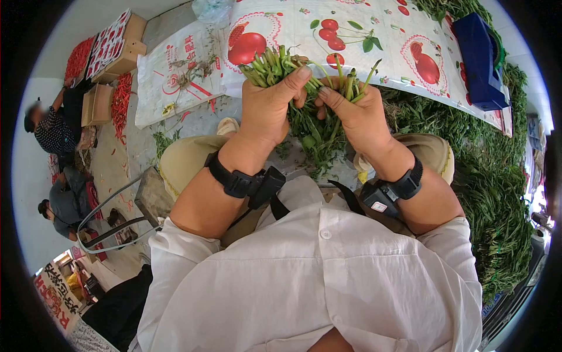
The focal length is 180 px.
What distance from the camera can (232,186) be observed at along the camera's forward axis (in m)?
0.224

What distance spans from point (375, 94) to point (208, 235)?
0.306 meters

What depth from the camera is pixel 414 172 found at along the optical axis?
19.3 cm

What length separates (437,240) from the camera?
0.176 meters

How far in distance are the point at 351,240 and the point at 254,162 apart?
0.146 meters

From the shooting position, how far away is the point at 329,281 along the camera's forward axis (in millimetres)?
151

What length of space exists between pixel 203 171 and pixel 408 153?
0.923 ft

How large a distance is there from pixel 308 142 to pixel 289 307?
211 mm

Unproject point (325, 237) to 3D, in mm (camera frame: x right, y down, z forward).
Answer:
(44, 67, 183)

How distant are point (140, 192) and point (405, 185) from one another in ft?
3.868

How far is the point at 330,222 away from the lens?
20.2cm

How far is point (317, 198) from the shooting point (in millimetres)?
340

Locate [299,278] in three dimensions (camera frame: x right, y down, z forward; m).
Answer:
(0.014, 0.102, 0.157)

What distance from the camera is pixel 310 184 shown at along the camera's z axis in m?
0.391

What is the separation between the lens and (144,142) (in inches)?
30.65

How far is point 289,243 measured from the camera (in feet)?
0.598

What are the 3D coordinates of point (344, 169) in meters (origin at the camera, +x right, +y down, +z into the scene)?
(0.257, -0.025, 0.737)
